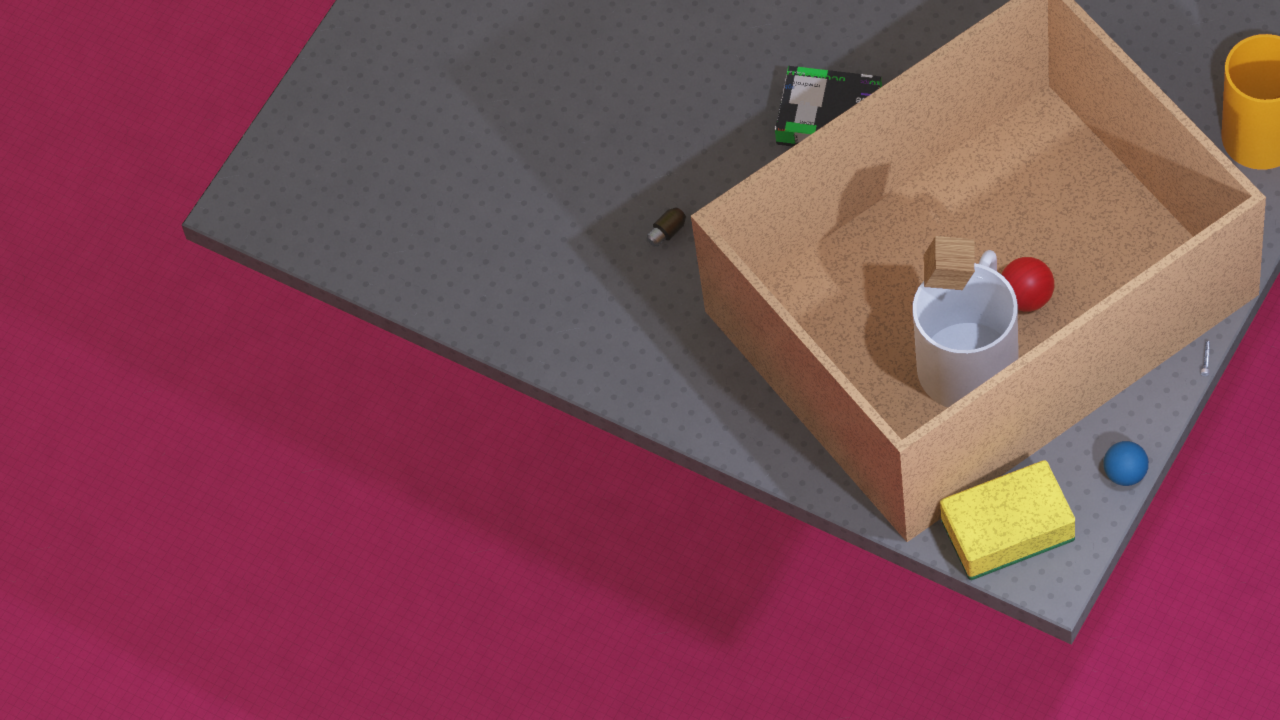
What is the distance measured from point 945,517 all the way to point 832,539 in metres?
1.055

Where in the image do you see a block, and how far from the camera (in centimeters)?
[949,263], 382.5 centimeters

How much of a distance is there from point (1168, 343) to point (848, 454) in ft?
1.005

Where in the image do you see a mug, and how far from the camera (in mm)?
[965, 333], 3958 mm

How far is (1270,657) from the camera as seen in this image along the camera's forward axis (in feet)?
15.681

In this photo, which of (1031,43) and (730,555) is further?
(730,555)

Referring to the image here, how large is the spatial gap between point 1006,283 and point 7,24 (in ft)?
6.106

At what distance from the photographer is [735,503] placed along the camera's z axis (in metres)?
4.928

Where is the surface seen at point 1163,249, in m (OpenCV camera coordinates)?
(0.475, -0.100, 3.987)

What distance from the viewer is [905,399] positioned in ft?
12.910

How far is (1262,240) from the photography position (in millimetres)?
3874

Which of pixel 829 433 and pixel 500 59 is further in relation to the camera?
pixel 500 59

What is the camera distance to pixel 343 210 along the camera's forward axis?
4087 mm

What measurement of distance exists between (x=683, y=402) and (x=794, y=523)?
3.191 feet

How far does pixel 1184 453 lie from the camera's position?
4.909 m

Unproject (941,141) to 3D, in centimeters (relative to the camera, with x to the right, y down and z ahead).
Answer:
(27.6, -20.0, 402.8)

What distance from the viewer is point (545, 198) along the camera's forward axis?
4074 millimetres

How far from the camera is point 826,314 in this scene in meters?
3.985

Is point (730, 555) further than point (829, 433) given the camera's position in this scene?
Yes
